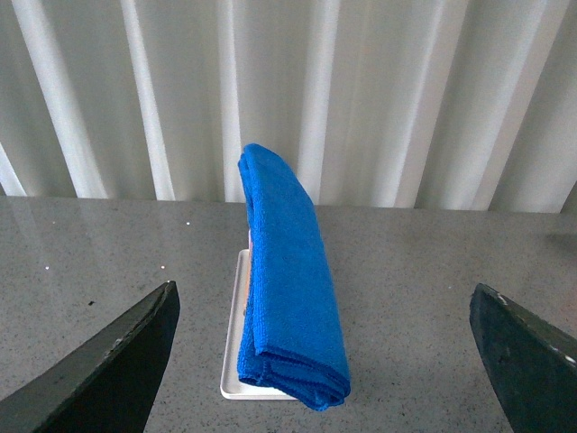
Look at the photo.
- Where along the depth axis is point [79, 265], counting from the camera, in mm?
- around 544 mm
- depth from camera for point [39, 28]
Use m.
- around 0.545 m
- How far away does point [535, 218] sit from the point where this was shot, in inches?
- around 28.5 in
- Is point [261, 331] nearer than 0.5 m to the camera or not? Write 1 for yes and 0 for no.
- 1
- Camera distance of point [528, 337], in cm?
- around 7.8 cm
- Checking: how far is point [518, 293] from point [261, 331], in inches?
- around 17.6 in
